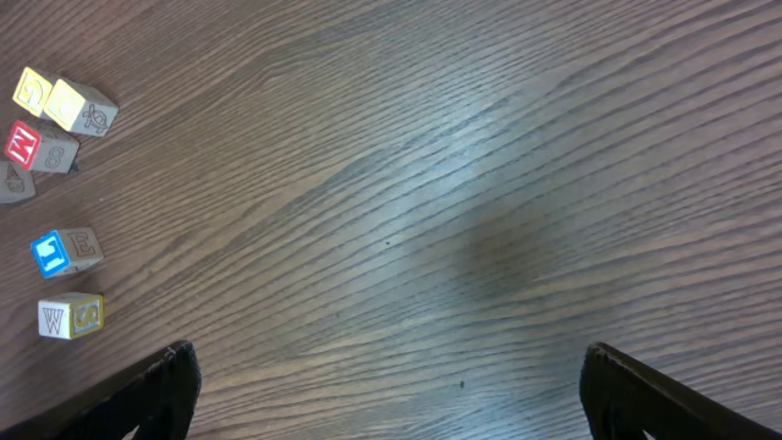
In the camera's picture, would you move the gripper up or down to point at the pale block near (80, 109)?
Up
Tell me the along-axis distance from the gripper's tips to the pale block near (80, 109).
23.2 cm
Compute the lateral displacement of the pale block near (80, 109) from the center of the fingertips.
Left by 23.5 cm
